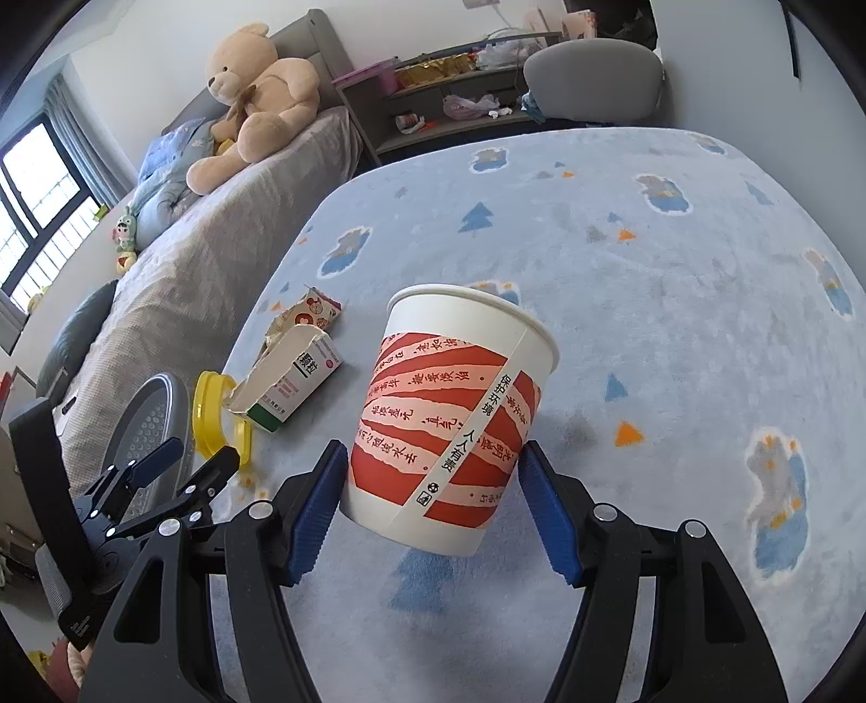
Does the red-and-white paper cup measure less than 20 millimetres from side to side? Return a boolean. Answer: false
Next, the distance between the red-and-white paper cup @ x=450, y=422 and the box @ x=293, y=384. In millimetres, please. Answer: ~155 millimetres
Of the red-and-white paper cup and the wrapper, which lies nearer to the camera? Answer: the red-and-white paper cup
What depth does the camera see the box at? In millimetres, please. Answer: ~212 millimetres
